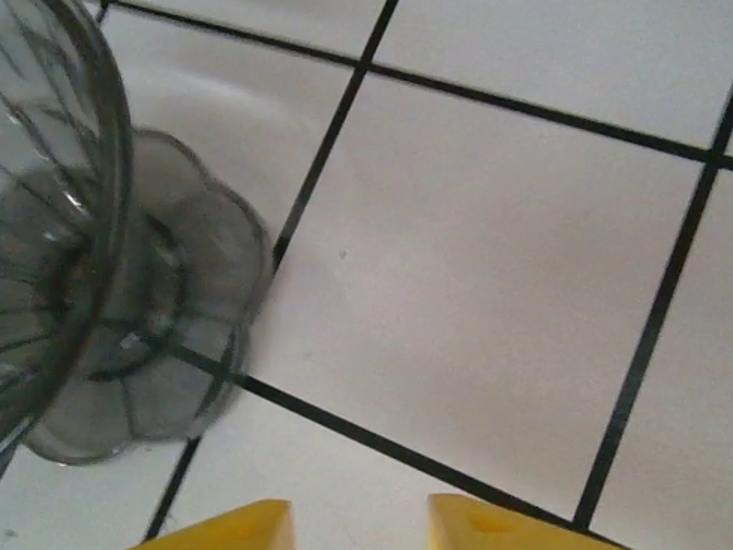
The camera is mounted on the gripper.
Who's closer to the camera, the point at 417,343 or the point at 347,36? Answer: The point at 417,343
From this vantage point, how far off is the point at 347,269? Answer: 6.5 inches
Along the viewing direction, how far away is the grey dripper seen at 2,243? Answer: 6.5 inches
In this picture, how far from the camera is the point at 114,361? Answer: 6.6 inches
